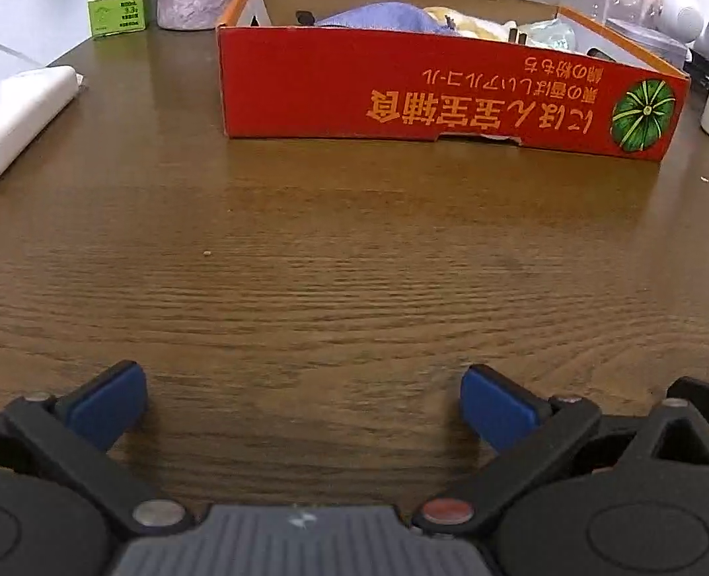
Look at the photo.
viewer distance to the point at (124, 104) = 12.7 inches.
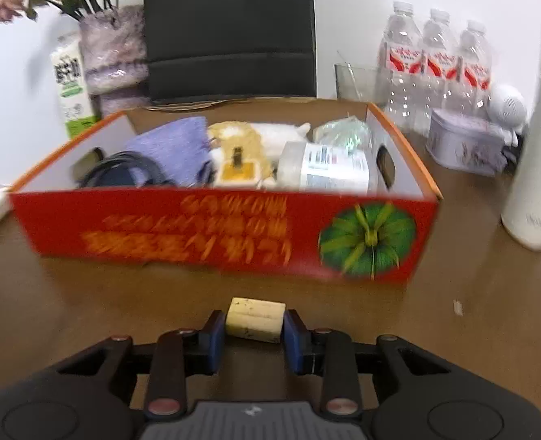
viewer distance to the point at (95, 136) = 12.0 inches.
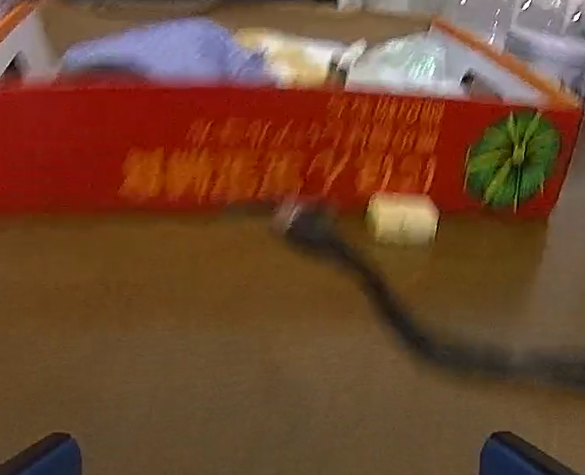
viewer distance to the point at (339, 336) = 9.6 inches.
